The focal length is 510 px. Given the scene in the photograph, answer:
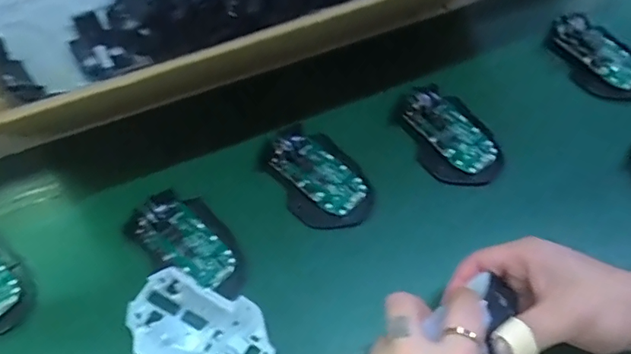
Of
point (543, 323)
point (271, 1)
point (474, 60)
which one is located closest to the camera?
point (543, 323)

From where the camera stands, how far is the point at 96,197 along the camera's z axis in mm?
532

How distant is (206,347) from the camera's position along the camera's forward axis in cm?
39.7

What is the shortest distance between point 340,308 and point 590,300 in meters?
0.195

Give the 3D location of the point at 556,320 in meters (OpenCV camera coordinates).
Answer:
(0.150, 0.090, 0.318)

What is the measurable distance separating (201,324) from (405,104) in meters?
0.277

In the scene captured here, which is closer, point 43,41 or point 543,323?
point 543,323

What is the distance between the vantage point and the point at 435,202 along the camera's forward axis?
18.85 inches

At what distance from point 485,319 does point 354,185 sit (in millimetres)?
181

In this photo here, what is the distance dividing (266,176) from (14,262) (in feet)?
0.758

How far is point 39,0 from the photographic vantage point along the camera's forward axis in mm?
498

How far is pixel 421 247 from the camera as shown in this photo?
0.486m

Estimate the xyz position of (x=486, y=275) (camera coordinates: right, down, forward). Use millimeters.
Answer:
(118, 68, 352)

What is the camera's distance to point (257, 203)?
0.471 meters

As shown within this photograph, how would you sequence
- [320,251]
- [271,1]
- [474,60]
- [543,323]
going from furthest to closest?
[474,60] → [271,1] → [320,251] → [543,323]

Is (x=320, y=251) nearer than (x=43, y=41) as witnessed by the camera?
Yes

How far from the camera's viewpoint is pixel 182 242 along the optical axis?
44.2cm

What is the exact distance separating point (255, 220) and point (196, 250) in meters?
0.059

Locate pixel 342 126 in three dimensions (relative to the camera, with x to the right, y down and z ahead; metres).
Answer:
(0.026, -0.049, 0.492)

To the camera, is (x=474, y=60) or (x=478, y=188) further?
(x=474, y=60)

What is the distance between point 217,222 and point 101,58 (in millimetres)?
226

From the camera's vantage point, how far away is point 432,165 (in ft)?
1.568

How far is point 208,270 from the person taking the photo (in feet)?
1.407
